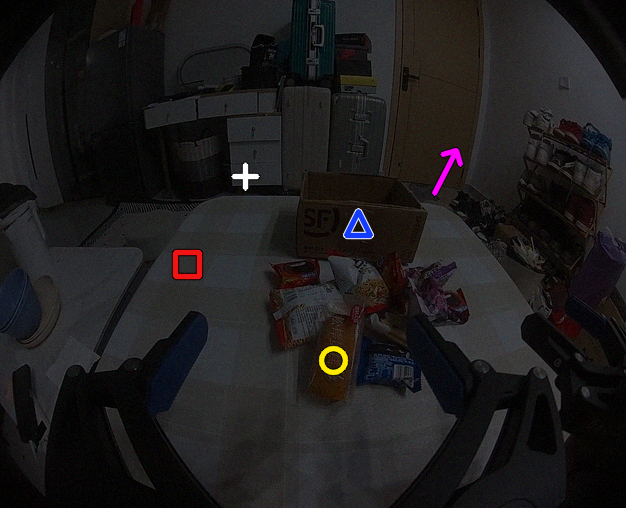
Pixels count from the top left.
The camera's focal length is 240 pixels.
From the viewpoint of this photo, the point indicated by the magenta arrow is 256 cm away.
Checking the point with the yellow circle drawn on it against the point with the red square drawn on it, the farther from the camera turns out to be the point with the red square drawn on it.
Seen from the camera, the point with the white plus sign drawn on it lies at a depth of 197 cm.
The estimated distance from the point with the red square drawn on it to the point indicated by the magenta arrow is 332 cm.
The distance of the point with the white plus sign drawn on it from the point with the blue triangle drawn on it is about 175 cm.
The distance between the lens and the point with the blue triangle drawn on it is 44 cm.
